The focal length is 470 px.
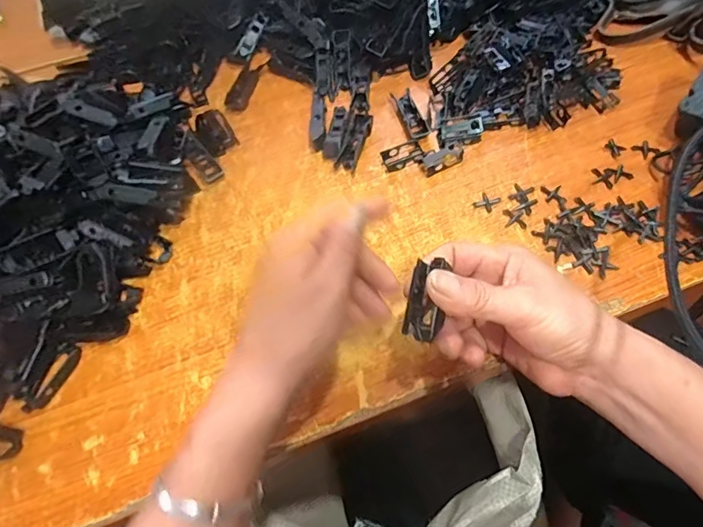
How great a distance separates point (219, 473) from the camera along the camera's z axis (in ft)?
0.80

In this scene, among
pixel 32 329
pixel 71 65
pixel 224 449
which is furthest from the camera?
pixel 71 65

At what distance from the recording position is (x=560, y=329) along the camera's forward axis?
251 millimetres

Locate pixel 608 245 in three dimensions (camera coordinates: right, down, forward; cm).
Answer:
(20.6, -1.5, 35.1)

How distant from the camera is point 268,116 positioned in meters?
0.50

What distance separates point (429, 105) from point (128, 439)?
374 millimetres

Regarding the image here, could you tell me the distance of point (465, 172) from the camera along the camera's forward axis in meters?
0.42

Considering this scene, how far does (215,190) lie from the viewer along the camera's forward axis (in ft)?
1.50

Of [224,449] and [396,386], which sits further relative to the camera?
[396,386]

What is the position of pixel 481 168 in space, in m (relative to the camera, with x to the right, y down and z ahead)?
(0.120, -0.087, 0.416)

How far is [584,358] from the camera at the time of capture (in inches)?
9.93

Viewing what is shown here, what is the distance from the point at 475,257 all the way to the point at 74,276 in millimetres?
306

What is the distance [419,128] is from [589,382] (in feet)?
0.92

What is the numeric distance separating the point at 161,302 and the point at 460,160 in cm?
28.1

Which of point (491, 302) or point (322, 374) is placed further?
point (322, 374)

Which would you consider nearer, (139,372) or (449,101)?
(139,372)

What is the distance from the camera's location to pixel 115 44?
0.57 metres

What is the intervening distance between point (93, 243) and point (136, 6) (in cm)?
32.5

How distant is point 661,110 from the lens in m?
0.41

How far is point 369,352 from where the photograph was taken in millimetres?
350

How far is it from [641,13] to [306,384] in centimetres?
50.6

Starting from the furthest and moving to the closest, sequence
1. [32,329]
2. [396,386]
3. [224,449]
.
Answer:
[32,329] → [396,386] → [224,449]

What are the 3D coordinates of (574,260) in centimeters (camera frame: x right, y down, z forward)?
(17.7, -0.2, 35.2)
